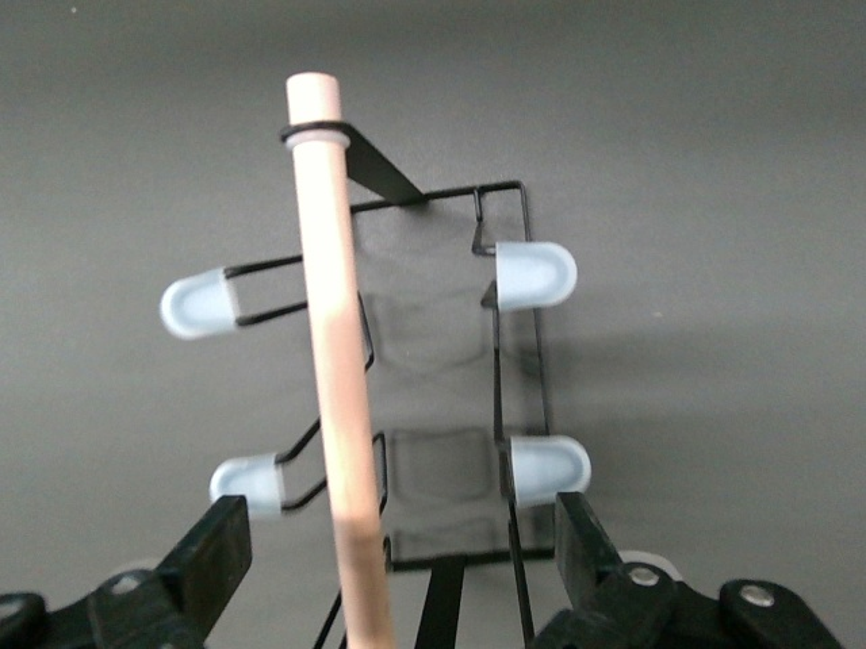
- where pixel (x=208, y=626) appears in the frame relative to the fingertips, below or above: Below.
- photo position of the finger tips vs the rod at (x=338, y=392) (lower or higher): Lower.
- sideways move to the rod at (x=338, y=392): Left 1.7 centimetres.
